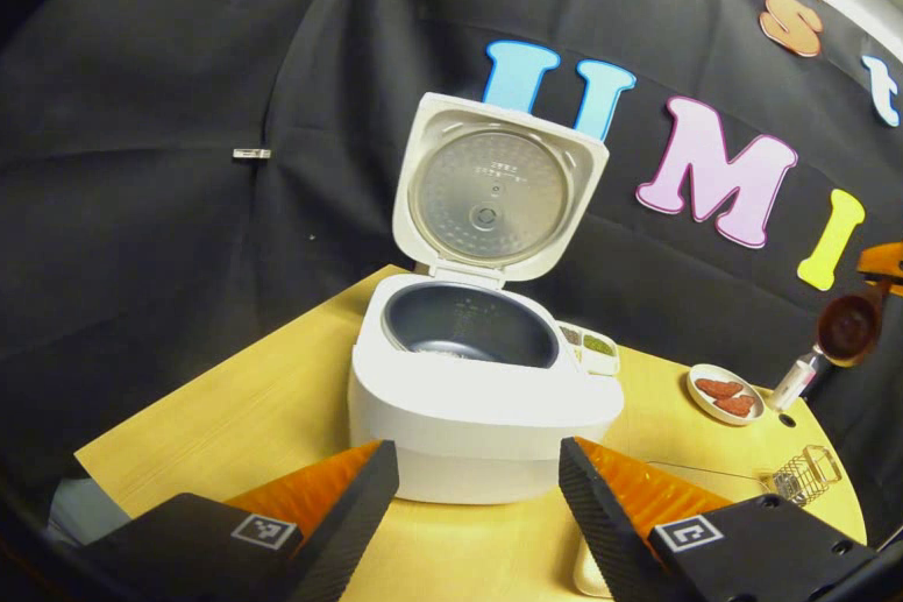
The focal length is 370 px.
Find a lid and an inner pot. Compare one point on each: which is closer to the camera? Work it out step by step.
Lid: at (500, 169), depth ≈ 44.3 cm
Inner pot: at (449, 318), depth ≈ 52.6 cm
Depths: 44.3 < 52.6
Closer: lid
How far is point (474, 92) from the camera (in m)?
0.763
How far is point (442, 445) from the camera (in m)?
0.245
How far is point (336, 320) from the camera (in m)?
0.623
